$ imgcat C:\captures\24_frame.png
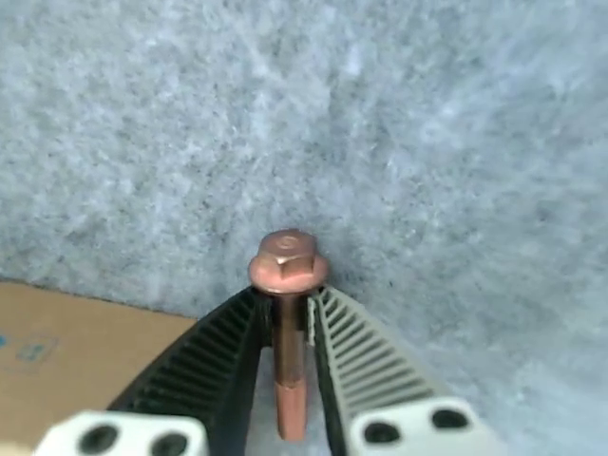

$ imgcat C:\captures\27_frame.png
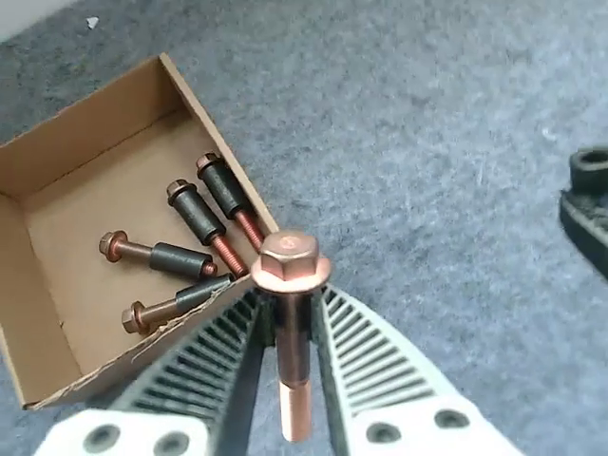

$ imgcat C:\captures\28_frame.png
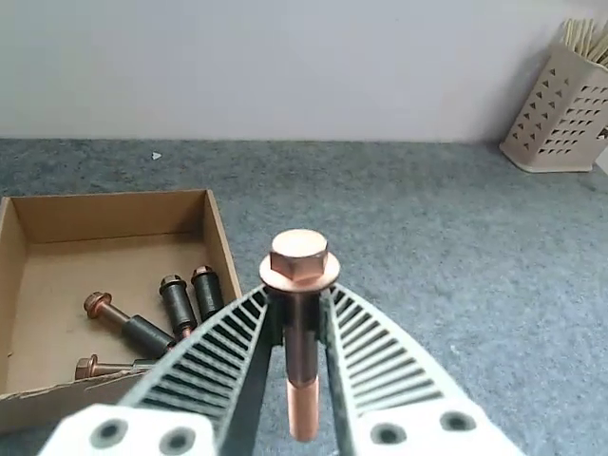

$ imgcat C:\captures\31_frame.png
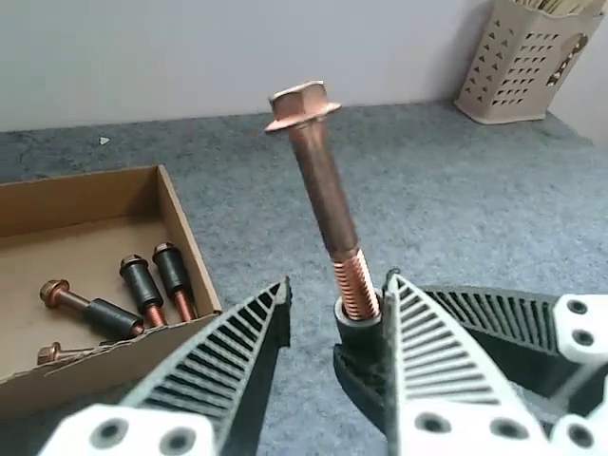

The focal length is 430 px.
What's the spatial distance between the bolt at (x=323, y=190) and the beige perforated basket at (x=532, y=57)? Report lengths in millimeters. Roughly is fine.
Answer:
560 mm
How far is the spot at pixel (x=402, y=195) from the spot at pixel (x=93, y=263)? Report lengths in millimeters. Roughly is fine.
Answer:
304 mm
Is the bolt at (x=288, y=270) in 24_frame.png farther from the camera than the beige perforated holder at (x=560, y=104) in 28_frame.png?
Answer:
nope
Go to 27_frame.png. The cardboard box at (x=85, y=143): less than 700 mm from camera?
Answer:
yep
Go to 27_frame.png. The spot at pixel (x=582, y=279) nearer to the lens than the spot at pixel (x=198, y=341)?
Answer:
nope
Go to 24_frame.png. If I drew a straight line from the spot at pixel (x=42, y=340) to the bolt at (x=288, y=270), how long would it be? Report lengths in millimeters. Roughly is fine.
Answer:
63 mm
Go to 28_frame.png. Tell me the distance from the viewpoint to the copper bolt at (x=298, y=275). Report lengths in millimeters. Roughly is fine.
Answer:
114 mm
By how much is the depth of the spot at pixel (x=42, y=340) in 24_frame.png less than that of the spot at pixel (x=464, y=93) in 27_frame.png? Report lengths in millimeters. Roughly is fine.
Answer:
182 mm
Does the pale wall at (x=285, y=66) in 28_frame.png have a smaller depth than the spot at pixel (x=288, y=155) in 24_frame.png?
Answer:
nope
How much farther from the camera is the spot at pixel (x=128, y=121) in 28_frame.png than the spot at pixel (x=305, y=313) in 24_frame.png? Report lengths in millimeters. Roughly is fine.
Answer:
341 mm
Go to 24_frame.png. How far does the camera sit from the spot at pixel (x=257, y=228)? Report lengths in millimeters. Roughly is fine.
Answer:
116 mm
